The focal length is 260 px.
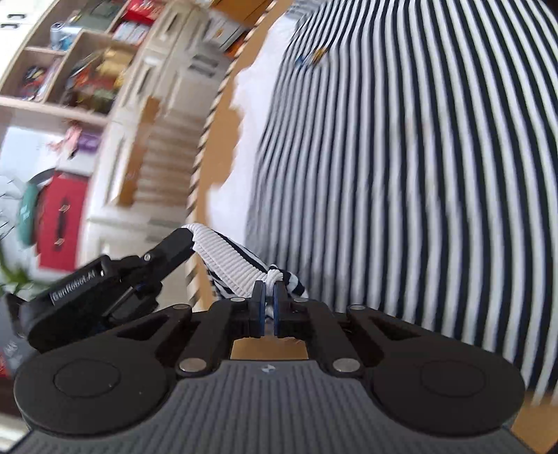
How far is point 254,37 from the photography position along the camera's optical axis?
1.527ft

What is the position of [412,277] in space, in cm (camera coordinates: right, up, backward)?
(10.1, -3.6, -16.1)

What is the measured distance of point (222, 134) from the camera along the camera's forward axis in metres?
0.47

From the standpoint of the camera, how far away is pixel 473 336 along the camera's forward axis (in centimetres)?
11.5

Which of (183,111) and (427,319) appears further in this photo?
(183,111)

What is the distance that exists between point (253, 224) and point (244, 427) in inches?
11.21

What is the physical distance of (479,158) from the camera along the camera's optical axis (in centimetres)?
13.0

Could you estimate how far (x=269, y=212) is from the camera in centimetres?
29.7

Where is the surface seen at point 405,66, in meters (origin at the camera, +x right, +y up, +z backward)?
(0.126, 0.148, -0.182)

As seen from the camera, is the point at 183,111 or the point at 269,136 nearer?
the point at 269,136

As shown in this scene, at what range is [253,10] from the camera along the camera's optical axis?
778 millimetres

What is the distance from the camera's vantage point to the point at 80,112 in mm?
821

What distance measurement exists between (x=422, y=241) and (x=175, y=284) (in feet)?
3.47

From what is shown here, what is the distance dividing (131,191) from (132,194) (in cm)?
1.3

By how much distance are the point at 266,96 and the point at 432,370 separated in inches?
15.33

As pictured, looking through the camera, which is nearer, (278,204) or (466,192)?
(466,192)

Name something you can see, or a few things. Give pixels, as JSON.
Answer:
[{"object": "white ribbed band", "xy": [227, 258]}]

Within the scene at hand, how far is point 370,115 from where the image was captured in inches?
8.28
